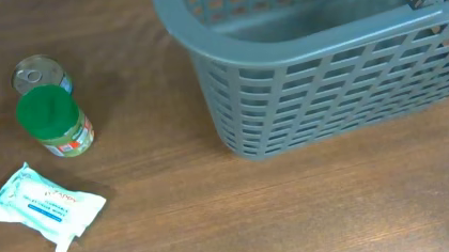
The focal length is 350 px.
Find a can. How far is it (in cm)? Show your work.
Position in the image: (37, 72)
Opposite edges: (12, 75), (66, 73)
Span in the image = sqrt((66 - 12)**2 + (75 - 73)**2) = 54 px
True span ~ 7.7 cm
Distance from the camera = focal length * true span / span in the image = 350 * 7.7 / 54 = 49.9 cm
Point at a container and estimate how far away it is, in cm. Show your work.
Position in the image: (51, 116)
Opposite edges: (38, 139), (74, 102)
Span in the image = sqrt((74 - 38)**2 + (139 - 102)**2) = 52 px
True span ~ 6.1 cm
Distance from the camera = focal length * true span / span in the image = 350 * 6.1 / 52 = 41.1 cm
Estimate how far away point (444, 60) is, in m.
0.335
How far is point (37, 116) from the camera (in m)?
0.412
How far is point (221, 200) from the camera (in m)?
0.462
